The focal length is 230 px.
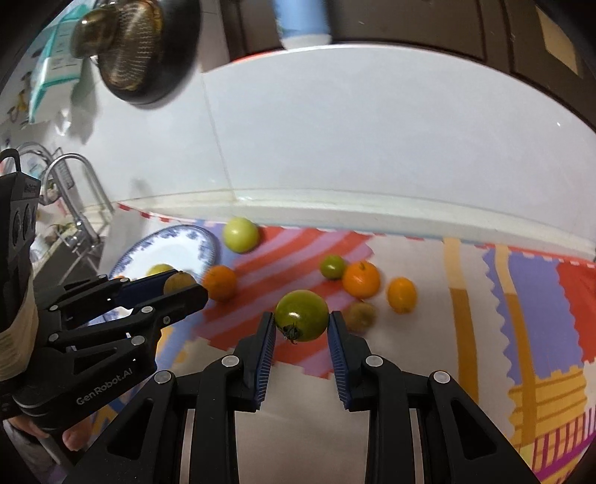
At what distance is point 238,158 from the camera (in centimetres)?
28.7

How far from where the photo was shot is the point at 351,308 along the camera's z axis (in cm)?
20.5

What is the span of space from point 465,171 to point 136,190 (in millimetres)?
583

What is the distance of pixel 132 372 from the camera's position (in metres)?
0.069

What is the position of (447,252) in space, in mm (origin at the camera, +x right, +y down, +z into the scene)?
(189, -5, 253)

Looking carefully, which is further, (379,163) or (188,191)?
(188,191)

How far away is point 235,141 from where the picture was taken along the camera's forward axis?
10.59 inches

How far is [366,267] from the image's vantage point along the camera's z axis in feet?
0.727

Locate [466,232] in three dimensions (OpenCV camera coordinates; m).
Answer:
(0.218, -0.031, 0.246)

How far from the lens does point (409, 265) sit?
10.02 inches

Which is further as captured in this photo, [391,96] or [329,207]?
[329,207]

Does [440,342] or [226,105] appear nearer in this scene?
[440,342]

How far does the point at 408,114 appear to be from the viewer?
0.621 ft

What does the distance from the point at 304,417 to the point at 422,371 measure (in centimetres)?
11.0

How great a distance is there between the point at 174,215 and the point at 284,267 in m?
0.257

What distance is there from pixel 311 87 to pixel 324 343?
0.866ft

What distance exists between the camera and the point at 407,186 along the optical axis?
250 millimetres

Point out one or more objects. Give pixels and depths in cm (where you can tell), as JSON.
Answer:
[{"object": "faucet", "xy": [89, 231]}, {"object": "green tomato", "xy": [301, 316], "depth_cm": 10.7}]
